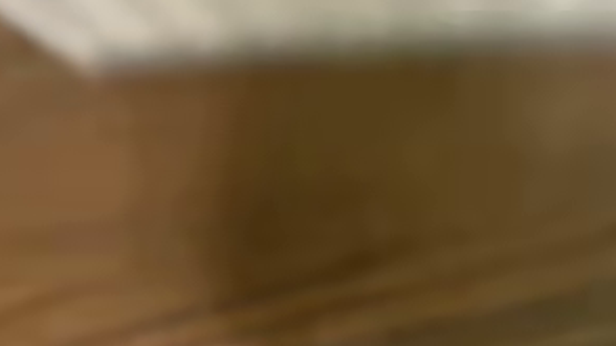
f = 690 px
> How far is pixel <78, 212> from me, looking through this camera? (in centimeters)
24 centimeters or so.
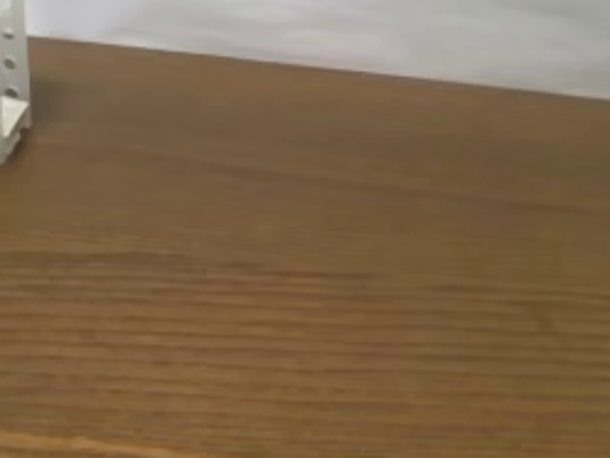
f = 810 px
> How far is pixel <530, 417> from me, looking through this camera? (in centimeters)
35 centimeters or so.
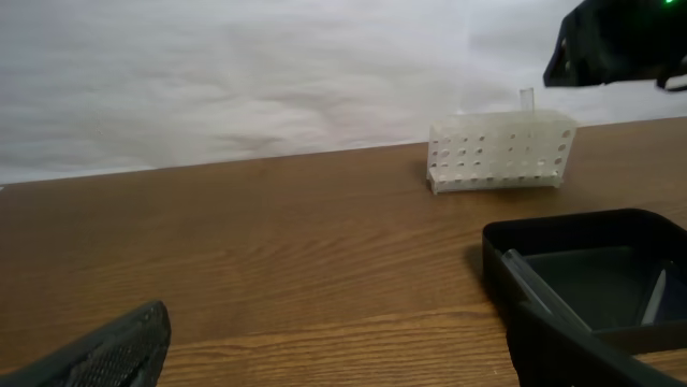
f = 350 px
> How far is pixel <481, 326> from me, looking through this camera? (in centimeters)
29 centimeters or so.
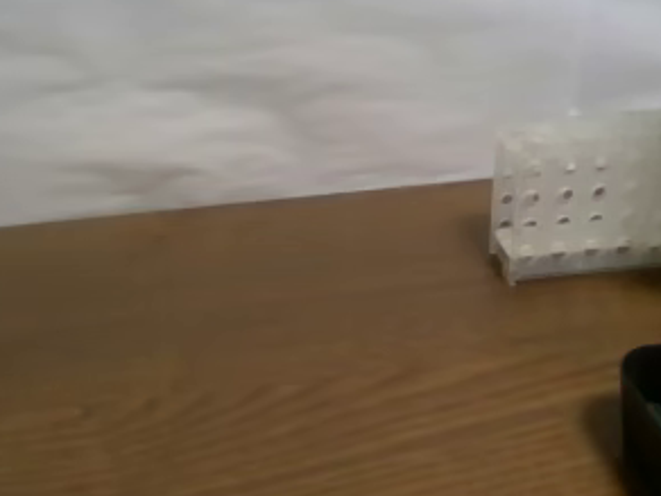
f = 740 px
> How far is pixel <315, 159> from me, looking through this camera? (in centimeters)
63 centimeters or so.
